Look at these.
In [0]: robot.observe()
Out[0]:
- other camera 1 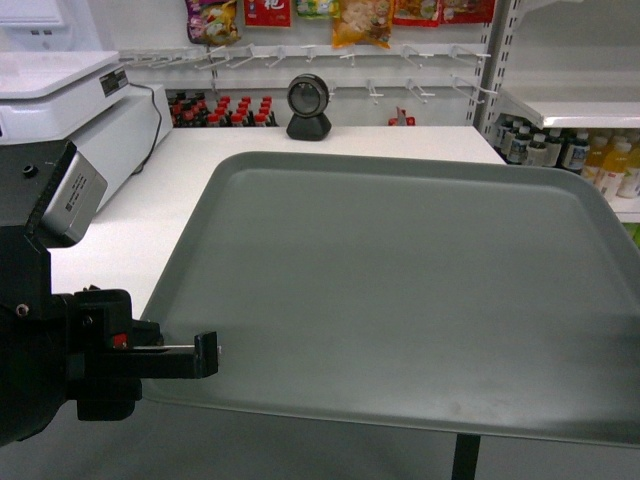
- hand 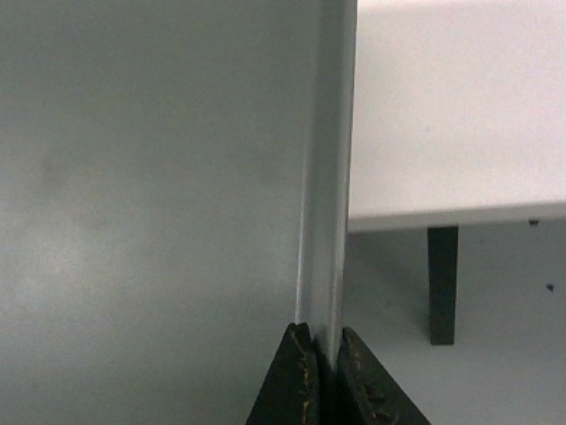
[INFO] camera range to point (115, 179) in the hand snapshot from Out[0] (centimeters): 12.0
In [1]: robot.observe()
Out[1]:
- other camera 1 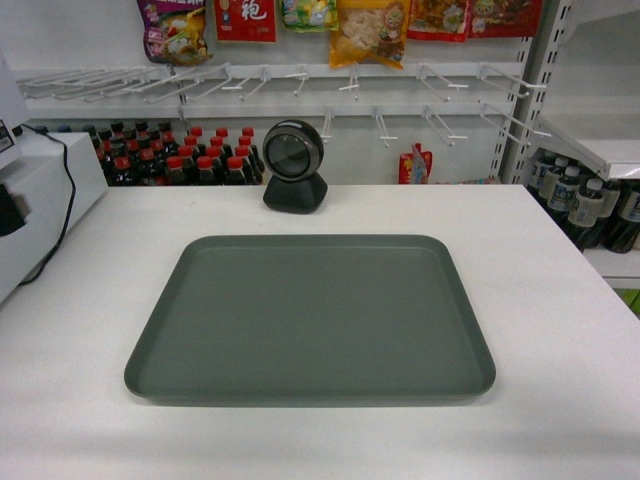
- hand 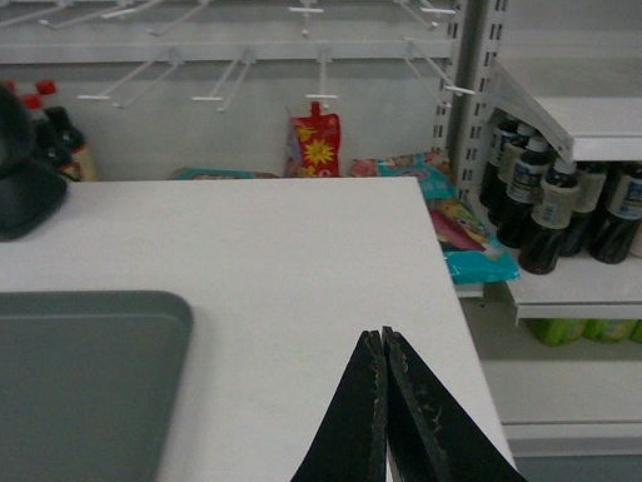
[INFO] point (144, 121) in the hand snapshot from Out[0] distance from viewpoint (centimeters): 12.2
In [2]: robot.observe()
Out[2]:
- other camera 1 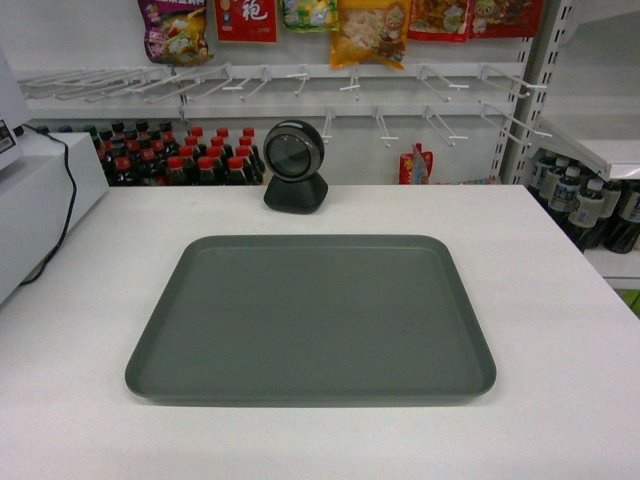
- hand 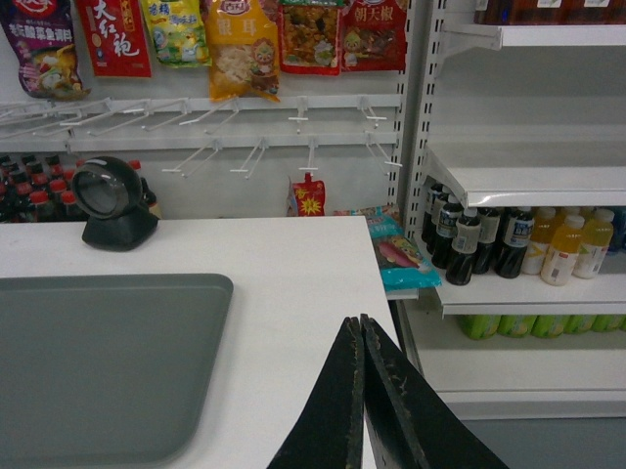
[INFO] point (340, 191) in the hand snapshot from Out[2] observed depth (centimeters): 114.3
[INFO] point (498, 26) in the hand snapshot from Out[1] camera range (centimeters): 87.1
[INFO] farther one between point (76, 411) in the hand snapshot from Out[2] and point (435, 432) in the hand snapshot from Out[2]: point (76, 411) in the hand snapshot from Out[2]
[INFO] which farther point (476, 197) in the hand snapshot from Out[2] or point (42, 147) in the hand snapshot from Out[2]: point (42, 147) in the hand snapshot from Out[2]
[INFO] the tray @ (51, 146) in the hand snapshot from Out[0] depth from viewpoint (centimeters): 12.3
